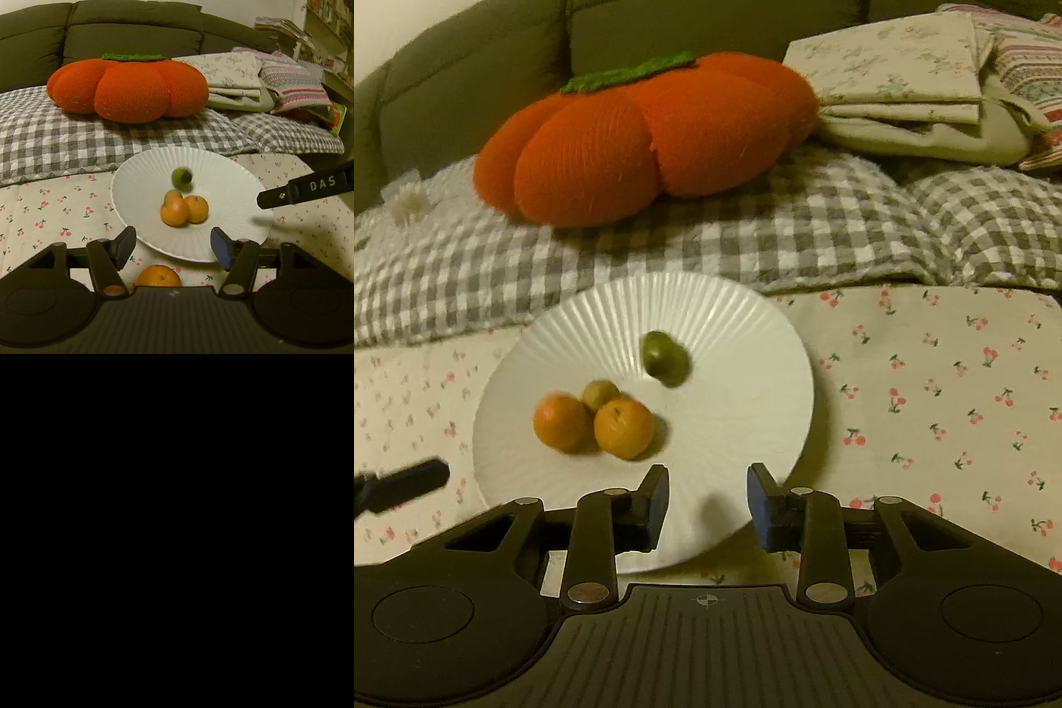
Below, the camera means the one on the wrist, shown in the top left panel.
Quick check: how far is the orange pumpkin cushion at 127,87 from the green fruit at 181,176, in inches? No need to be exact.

7 inches.

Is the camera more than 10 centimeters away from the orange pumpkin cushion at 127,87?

Yes.

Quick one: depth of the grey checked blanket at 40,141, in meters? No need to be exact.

0.28 meters.

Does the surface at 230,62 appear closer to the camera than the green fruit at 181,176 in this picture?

No.

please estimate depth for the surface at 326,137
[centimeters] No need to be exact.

63 centimeters.

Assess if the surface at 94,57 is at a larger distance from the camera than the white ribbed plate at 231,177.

Yes.

